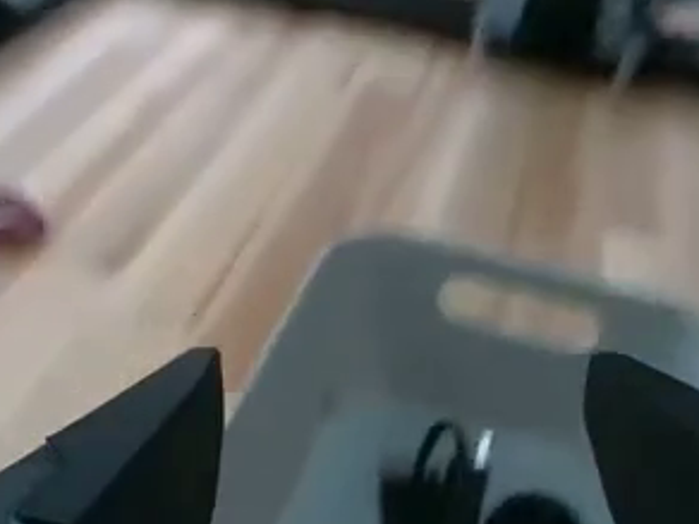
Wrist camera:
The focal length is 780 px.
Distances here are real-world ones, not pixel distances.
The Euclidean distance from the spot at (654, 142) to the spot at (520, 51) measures thirteen centimetres.
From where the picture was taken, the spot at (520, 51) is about fifty-seven centimetres away.
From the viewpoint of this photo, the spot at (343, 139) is forty-seven centimetres away.
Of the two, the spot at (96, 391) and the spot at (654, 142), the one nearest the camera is the spot at (96, 391).
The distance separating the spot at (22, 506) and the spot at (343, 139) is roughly forty-two centimetres.
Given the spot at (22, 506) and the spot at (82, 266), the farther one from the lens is the spot at (82, 266).
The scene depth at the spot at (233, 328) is thirty-five centimetres.
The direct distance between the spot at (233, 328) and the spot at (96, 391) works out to six centimetres.
